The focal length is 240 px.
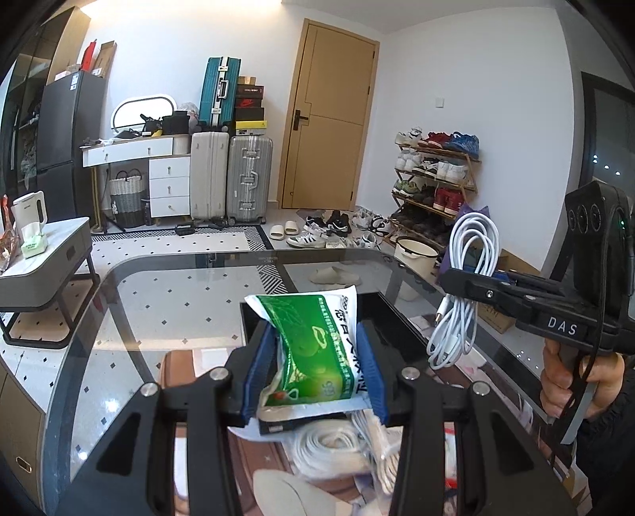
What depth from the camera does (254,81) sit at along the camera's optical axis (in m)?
1.627

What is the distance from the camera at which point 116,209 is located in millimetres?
1529

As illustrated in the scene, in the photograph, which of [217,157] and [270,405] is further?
[217,157]

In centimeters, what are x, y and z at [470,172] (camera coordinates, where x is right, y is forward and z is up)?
(100.8, 127.8, 59.5)

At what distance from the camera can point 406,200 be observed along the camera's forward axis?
175.7cm

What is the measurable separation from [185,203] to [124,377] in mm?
1838

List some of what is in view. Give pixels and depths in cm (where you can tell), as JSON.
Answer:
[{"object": "coiled white cable", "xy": [464, 316]}, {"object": "black bin", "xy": [401, 337], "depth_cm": 25.6}, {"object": "glass table", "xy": [159, 310]}]

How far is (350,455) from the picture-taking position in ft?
0.510

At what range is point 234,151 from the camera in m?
1.656

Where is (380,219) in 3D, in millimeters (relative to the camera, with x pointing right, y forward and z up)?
(592, 2153, 405)

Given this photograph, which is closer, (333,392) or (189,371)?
(333,392)

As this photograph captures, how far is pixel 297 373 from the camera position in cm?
9.8

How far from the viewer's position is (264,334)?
0.340 feet

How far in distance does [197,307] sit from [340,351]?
0.991 feet

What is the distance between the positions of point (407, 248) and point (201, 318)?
1.087 metres

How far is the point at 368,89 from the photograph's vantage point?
7.116ft

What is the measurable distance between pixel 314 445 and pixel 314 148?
2.574 m

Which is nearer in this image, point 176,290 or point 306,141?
point 176,290
